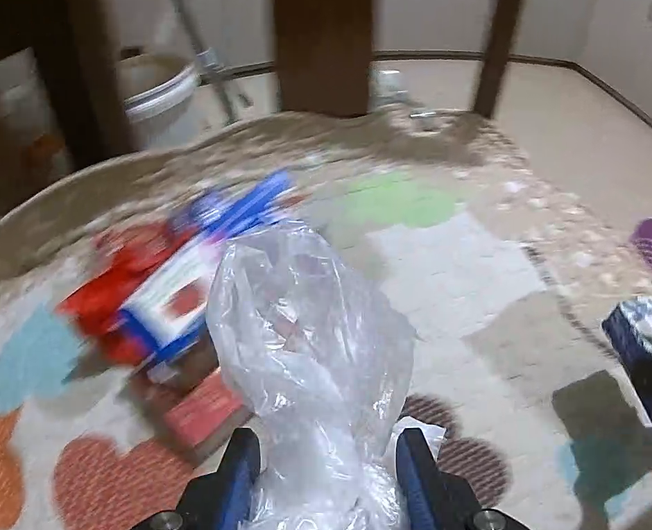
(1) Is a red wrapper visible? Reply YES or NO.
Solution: YES.
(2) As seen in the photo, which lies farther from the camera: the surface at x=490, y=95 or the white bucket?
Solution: The white bucket.
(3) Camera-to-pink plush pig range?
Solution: I can't see the pink plush pig here.
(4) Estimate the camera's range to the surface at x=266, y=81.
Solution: About 1.536 meters.
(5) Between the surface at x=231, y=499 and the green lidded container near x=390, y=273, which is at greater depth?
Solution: I can't see the green lidded container here.
